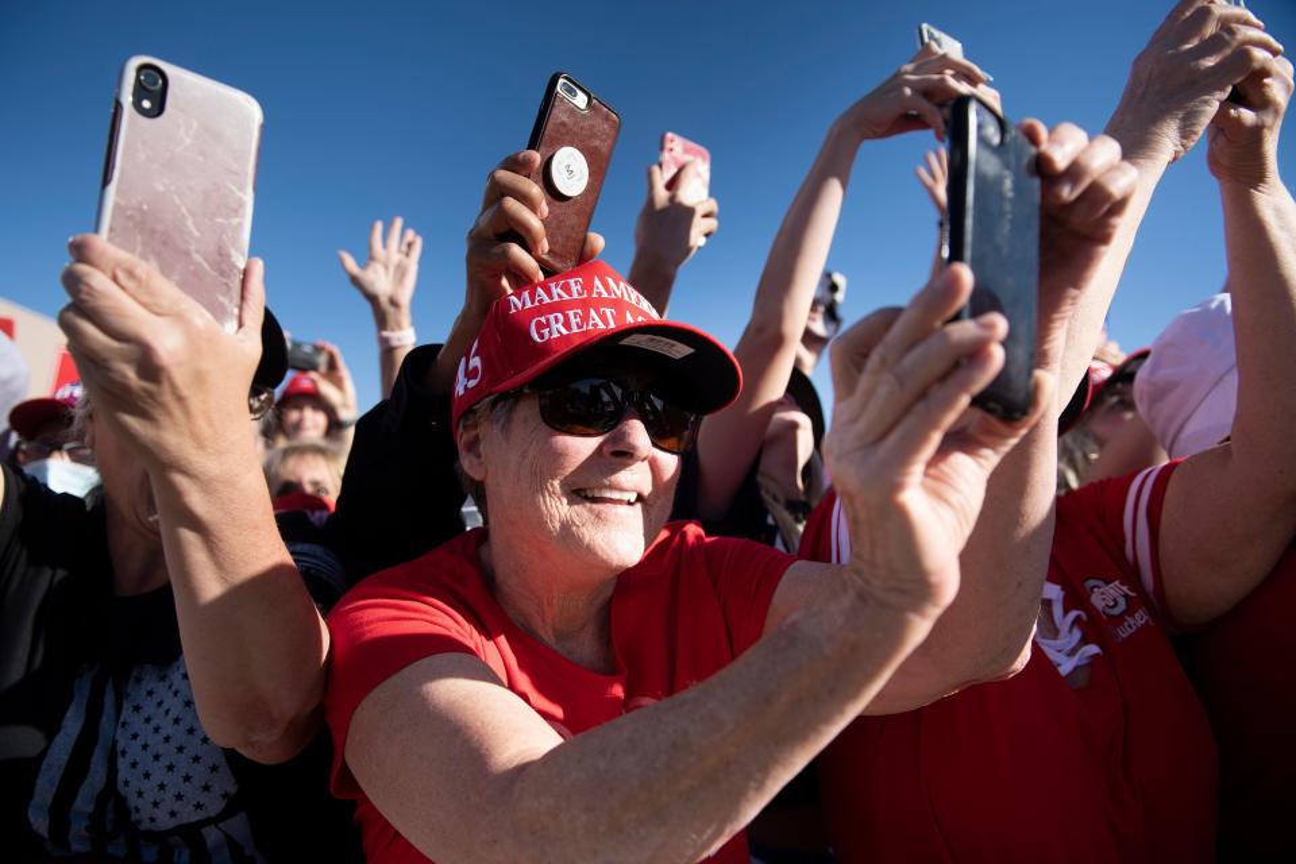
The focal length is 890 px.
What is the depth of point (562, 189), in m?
0.751
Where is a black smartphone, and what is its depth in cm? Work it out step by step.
Position in the image: (998, 239)
Edge pixels: (974, 96), (1019, 417)
Apparent span = sqrt((1019 - 974)^2 + (417 - 96)^2) = 324 px
True span ≈ 13.9 cm
Distance = focal length * true span / apparent span = 890 * 13.9 / 324 = 38.2 cm
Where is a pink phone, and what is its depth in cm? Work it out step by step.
Position in the image: (182, 178)
Edge pixels: (158, 60), (220, 324)
Apparent span = sqrt((220 - 158)^2 + (324 - 60)^2) = 271 px
True span ≈ 14.4 cm
Distance = focal length * true span / apparent span = 890 * 14.4 / 271 = 47.3 cm
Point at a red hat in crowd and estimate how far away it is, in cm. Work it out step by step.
Position in the image: (583, 328)
Edge pixels: (478, 334), (732, 355)
Apparent span = sqrt((732 - 478)^2 + (355 - 334)^2) = 255 px
True span ≈ 18.8 cm
Distance = focal length * true span / apparent span = 890 * 18.8 / 255 = 65.6 cm
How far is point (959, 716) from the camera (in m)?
0.636
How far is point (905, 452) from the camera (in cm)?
36.1
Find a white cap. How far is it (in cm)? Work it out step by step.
Position in the image: (1191, 380)
Edge pixels: (1173, 458), (1210, 297)
Apparent span = sqrt((1210 - 1173)^2 + (458 - 297)^2) = 165 px
True span ≈ 15.9 cm
Distance = focal length * true span / apparent span = 890 * 15.9 / 165 = 85.8 cm
